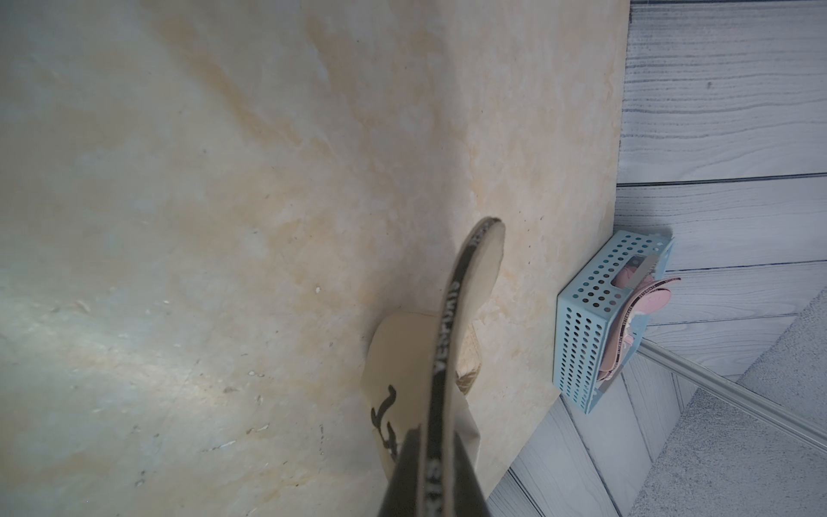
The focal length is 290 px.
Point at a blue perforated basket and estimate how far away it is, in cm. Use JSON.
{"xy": [590, 300], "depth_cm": 41.2}
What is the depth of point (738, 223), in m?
0.38
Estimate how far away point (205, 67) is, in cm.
11.7
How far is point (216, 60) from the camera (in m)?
0.12
